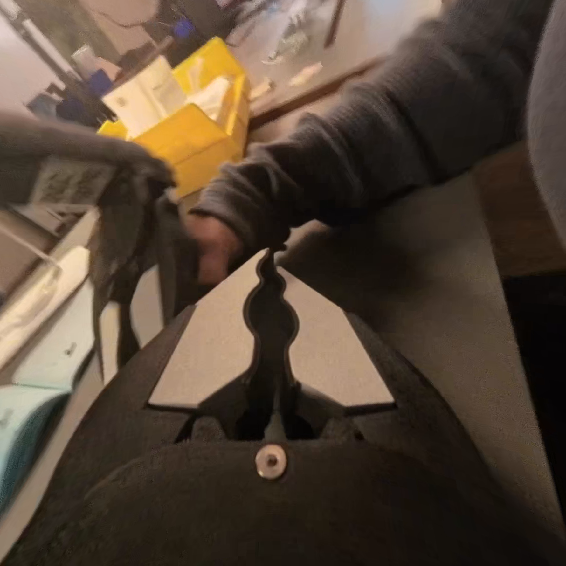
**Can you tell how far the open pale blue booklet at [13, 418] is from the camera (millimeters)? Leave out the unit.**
221

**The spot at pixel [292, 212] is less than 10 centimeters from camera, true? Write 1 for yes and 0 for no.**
0

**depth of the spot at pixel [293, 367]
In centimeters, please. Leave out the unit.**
7.4

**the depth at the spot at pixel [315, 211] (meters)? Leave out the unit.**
0.192

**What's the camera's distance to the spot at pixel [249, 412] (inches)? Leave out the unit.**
6.3

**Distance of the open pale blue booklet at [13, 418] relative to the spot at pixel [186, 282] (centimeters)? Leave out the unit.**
26.0

